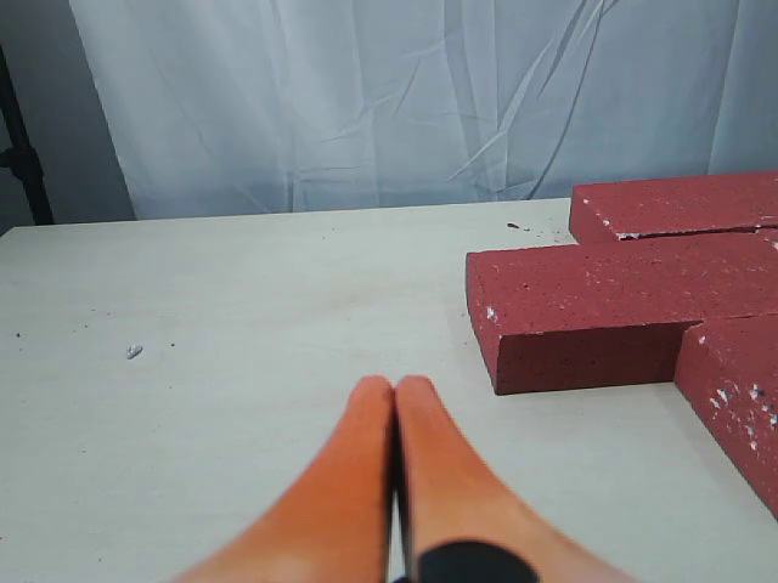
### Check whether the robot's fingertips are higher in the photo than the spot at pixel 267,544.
yes

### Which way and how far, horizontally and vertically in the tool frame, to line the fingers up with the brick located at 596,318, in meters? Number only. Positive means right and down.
0.136, 0.100

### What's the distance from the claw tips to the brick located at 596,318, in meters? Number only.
0.307

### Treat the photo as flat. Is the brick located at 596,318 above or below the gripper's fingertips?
above

